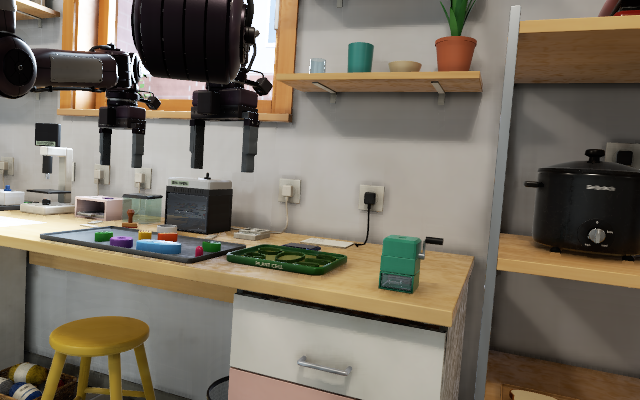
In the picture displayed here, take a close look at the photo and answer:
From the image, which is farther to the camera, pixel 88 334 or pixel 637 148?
pixel 88 334

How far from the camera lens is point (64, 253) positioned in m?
1.163

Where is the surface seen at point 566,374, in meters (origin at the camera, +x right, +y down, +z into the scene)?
(0.676, 0.478, 1.274)

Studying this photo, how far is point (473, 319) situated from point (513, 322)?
0.376 feet

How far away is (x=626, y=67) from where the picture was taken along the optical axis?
1.107m

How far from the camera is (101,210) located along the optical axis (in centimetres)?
178.5

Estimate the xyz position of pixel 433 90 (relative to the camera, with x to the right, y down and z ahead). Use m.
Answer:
(0.350, -0.338, 1.434)

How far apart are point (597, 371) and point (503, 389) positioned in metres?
0.368

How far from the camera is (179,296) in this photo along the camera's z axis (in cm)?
185.1

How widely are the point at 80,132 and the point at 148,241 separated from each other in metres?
1.137

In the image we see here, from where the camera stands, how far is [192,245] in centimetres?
125.9

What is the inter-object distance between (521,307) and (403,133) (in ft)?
2.101

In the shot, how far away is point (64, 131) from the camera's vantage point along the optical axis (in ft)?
6.724

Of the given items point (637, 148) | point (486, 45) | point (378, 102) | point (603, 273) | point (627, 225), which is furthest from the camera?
point (378, 102)

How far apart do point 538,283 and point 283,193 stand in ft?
2.812

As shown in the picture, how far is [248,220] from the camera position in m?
1.723

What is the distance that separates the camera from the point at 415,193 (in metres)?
1.493

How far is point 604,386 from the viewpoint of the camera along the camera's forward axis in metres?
1.213

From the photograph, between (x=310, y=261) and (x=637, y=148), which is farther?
(x=637, y=148)

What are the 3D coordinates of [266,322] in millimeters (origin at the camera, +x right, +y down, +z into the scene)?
(-115, 263, 997)

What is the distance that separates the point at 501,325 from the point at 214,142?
1.179m

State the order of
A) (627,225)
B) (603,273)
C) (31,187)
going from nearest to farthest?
(603,273) < (627,225) < (31,187)

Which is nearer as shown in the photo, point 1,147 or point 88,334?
point 88,334
